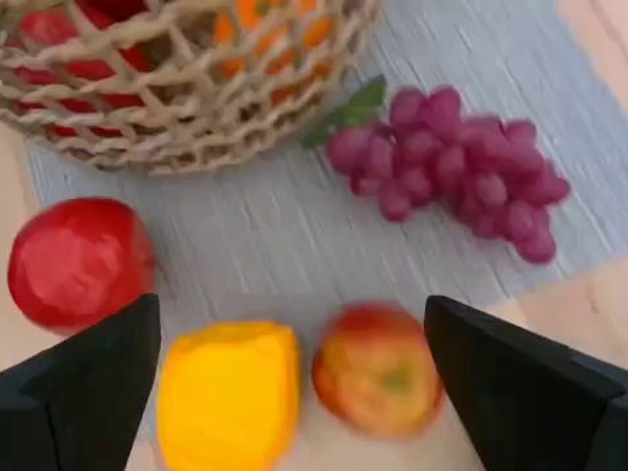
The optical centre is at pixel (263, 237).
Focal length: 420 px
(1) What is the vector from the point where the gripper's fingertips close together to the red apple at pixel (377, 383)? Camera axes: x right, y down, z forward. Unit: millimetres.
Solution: (42, 46, 81)
